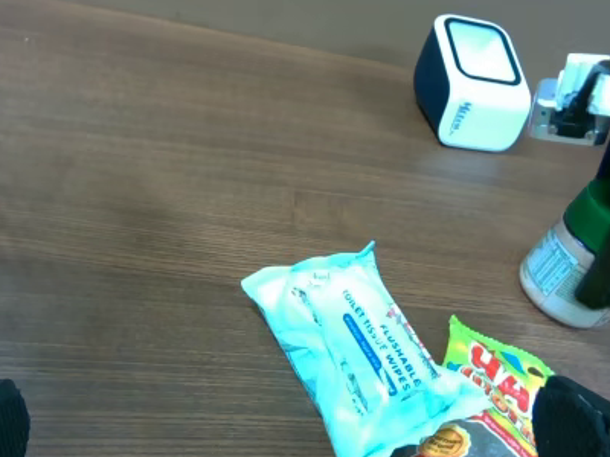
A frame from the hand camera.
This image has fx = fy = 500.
In terms of distance from the camera, does the spot at x=121, y=159 exceed the spot at x=324, y=360? True or false?
True.
What's the camera's distance to the spot at x=189, y=384, in inches?
9.7
What depth would a depth sensor at the camera report for the spot at x=119, y=14, in inches?
21.5
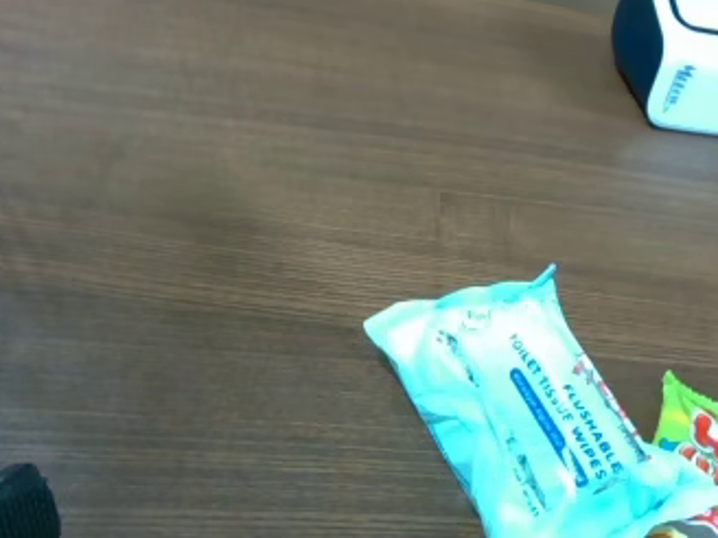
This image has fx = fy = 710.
In terms of distance from the camera, does the spot at x=93, y=300 exceed the spot at x=141, y=14? True or false?
False.
What's the camera's distance to the spot at x=338, y=342, in inches?
11.8
What depth would a depth sensor at the camera report for the spot at x=708, y=156, in inches?
17.9
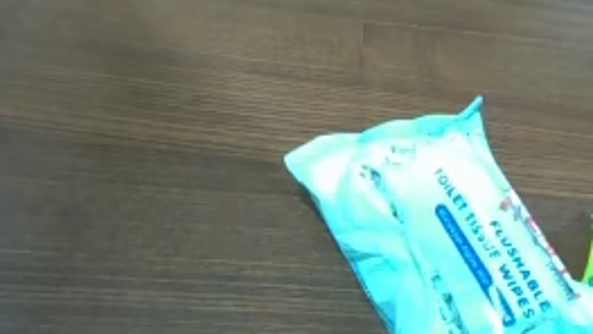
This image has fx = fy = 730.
In terms of distance from the camera, does the spot at x=129, y=280 exceed the spot at x=325, y=16? True or false?
False.
What's the camera's distance to the spot at x=262, y=262, in inches?
10.8
What depth would a depth sensor at the camera report for the spot at x=528, y=57, in inches?
15.0
